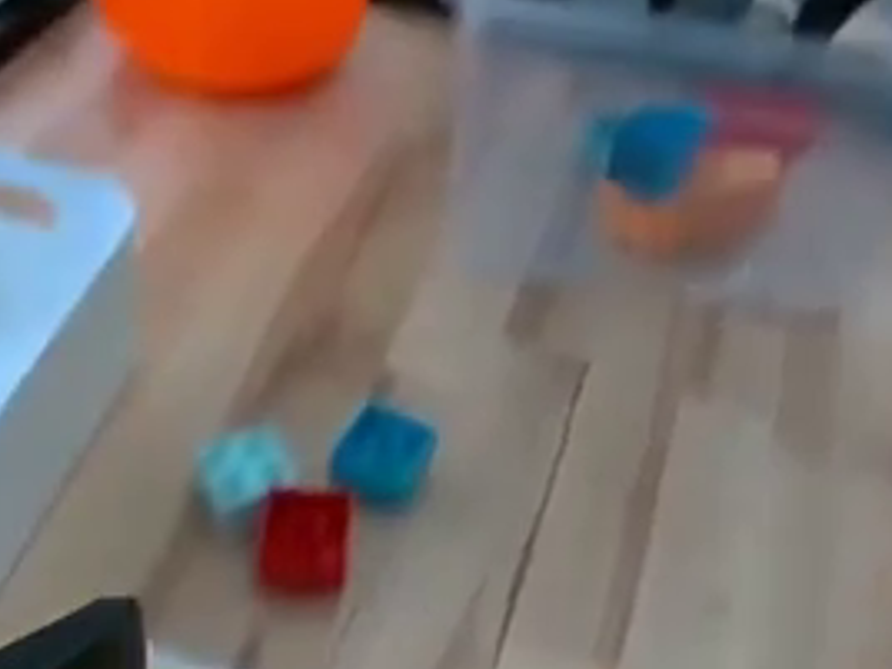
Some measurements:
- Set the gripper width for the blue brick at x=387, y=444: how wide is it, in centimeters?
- Maybe 3.7 cm.
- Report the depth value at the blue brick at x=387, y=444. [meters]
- 0.425 m from the camera.
